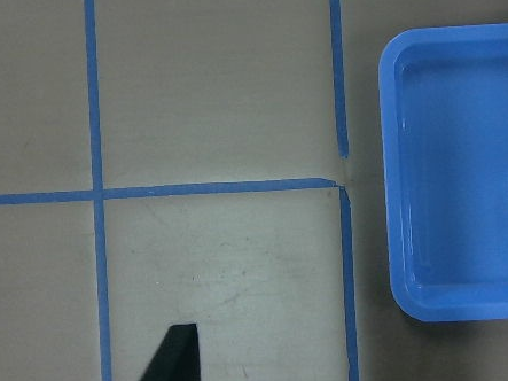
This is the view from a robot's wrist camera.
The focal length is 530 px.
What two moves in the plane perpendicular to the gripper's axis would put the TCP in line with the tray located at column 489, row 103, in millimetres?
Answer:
Move 147 millimetres right and 52 millimetres up.
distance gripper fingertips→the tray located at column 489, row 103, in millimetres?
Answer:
I estimate 390 millimetres.
